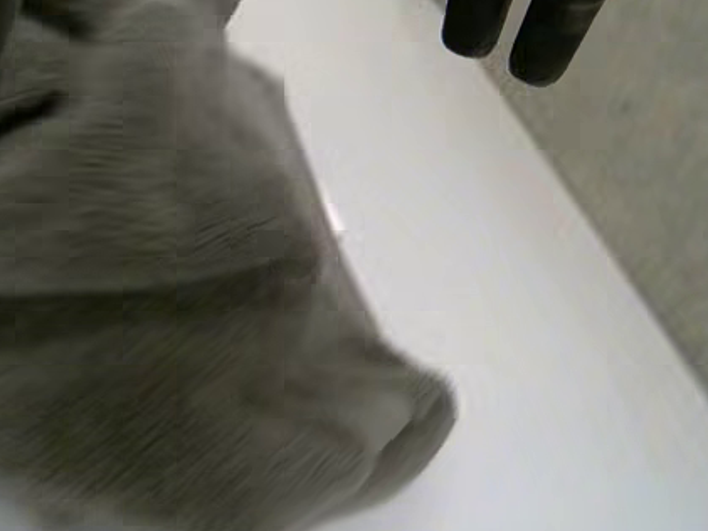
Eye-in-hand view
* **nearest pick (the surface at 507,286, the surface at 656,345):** the surface at 507,286
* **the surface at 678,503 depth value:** 50.0 cm
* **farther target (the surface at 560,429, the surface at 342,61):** the surface at 342,61
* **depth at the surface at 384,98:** 62.1 cm
